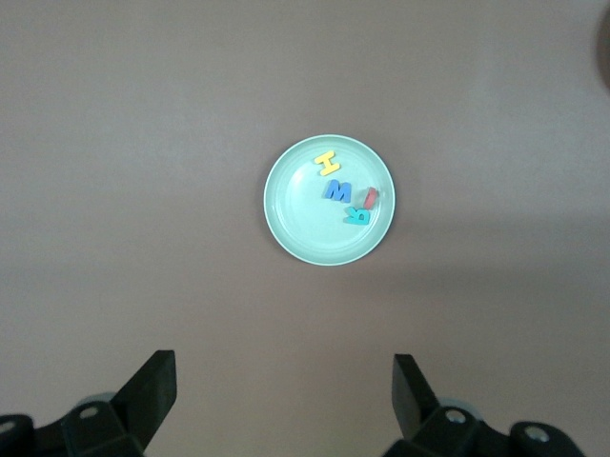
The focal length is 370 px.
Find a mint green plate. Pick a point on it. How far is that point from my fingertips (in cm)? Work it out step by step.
Where the fingertips would meet: pixel (284, 372), depth ≈ 16.4 cm
Mint green plate: pixel (295, 219), depth ≈ 59.0 cm
Ahead = object depth − fingertip depth = 59.0 − 16.4 = 42.6 cm
Right of the fingertips ≈ -0.9 cm
Down from the fingertips ≈ -8.3 cm
Total distance = √(ahead² + right² + down²) = √(42.6² + (-0.9)² + (-8.3)²) = 43.4 cm
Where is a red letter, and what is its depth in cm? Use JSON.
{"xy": [371, 197], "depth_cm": 57.8}
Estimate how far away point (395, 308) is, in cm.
61.3
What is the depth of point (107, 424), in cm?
10.6
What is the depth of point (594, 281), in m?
0.606
